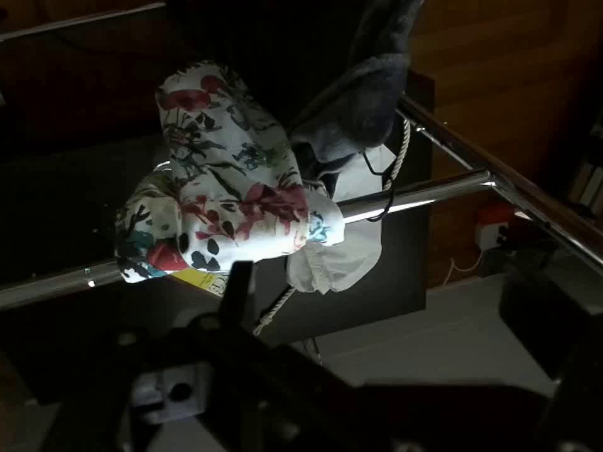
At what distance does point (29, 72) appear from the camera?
104.3 cm

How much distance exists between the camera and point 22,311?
888 mm

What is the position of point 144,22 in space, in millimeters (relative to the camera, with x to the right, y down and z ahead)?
(-362, -469, 1053)

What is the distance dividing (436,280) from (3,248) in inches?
56.35

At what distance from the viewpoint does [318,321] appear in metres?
1.100

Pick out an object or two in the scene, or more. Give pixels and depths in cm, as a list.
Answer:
- bottom rail [11,298]: 39.5 cm

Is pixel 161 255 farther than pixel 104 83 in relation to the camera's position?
No

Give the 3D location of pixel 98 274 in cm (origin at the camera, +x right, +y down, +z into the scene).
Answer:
(-18.2, 4.3, 40.7)

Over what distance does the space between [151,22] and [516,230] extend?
4.427ft

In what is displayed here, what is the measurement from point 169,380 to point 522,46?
1.487m

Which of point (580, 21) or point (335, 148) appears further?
point (580, 21)

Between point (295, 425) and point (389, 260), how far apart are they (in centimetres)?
98.6

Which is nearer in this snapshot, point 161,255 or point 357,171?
point 161,255

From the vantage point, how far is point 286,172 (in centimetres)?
47.4

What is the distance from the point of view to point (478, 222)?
164.6 centimetres

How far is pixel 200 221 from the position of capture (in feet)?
1.360

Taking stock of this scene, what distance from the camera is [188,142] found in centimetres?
50.8

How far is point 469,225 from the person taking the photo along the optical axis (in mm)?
1657
